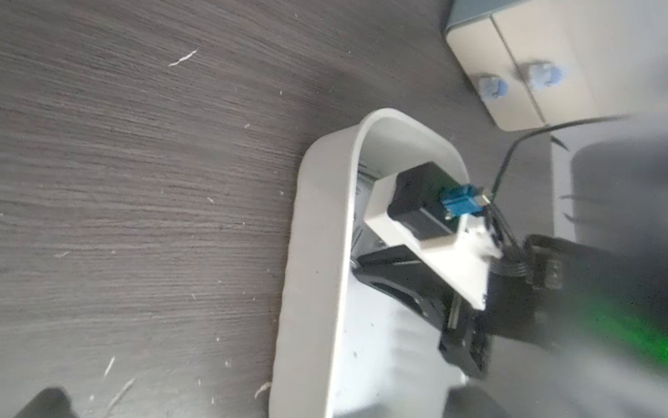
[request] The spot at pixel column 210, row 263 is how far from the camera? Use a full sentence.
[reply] Along the camera's viewing axis, the spot at pixel column 210, row 263 is 11 inches out.
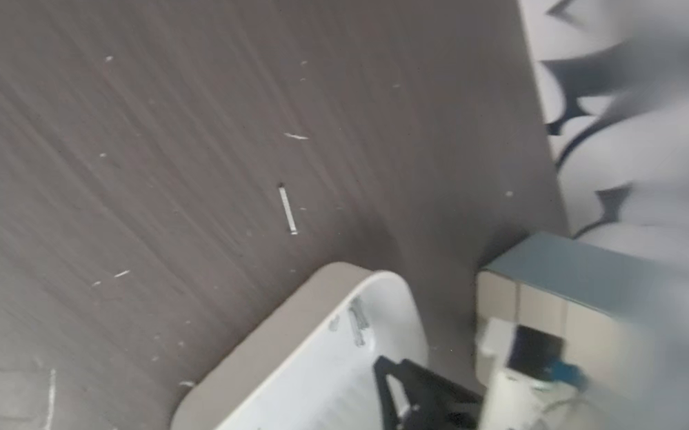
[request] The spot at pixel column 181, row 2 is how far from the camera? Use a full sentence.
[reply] Along the camera's viewing axis, the spot at pixel column 181, row 2 is 12 inches out.
